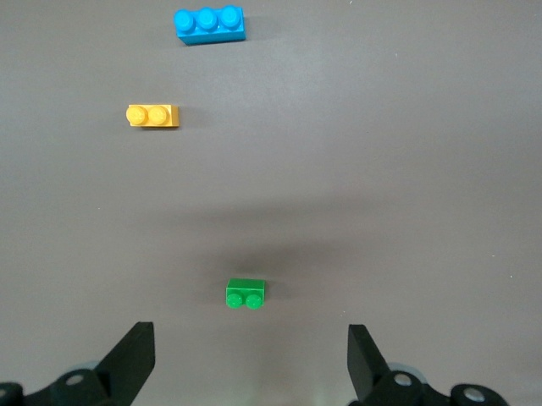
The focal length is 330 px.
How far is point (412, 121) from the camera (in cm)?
51.6
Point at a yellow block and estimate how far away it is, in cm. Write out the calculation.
Pixel: (140, 114)
Edge pixels: (126, 116), (178, 116)
Size in the image = 178 - 126 = 52 px
Real size: about 7.2 cm
Distance from the camera = focal length * real size / size in the image = 330 * 7.2 / 52 = 45.7 cm
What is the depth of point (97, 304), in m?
0.588
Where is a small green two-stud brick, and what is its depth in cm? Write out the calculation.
Pixel: (247, 292)
Edge pixels: (226, 293), (264, 294)
Size in the image = sqrt((264 - 226)^2 + (294 - 293)^2) = 38 px
Real size: about 6.2 cm
Distance from the camera = focal length * real size / size in the image = 330 * 6.2 / 38 = 53.8 cm
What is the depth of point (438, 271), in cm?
57.3
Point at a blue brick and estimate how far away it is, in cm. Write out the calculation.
Pixel: (206, 25)
Edge pixels: (176, 28), (243, 22)
Size in the image = sqrt((243 - 176)^2 + (28 - 22)^2) = 67 px
Real size: about 9.2 cm
Distance from the camera = focal length * real size / size in the image = 330 * 9.2 / 67 = 45.3 cm
